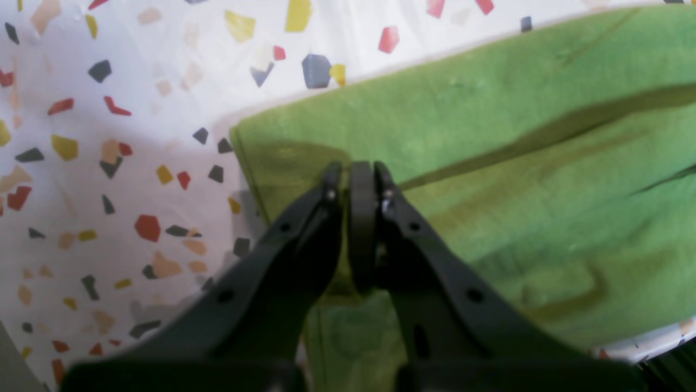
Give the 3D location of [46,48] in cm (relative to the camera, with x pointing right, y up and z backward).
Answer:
(-13.3, 6.5, -12.4)

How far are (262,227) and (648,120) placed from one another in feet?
0.61

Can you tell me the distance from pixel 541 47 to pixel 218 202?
0.16m

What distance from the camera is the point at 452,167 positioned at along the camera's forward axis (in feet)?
0.47

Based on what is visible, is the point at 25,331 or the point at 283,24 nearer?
the point at 283,24

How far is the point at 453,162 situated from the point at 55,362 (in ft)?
0.82

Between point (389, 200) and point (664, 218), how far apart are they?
5.98 inches

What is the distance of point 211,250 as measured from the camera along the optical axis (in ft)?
0.50

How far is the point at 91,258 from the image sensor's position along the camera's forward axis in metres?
0.15

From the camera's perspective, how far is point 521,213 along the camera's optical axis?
14.0 centimetres

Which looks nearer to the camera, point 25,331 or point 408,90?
point 408,90

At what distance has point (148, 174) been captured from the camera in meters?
0.14

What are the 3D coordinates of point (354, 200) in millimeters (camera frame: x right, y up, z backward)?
(0, 0, -98)

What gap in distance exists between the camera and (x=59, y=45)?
0.12m

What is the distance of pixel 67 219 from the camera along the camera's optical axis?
0.479 feet

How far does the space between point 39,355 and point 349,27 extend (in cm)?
24.6

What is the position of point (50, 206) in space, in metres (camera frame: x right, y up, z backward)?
(-0.150, -0.004, -0.144)

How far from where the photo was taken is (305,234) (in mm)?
86

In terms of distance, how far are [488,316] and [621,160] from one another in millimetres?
128

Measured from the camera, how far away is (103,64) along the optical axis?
4.95 inches
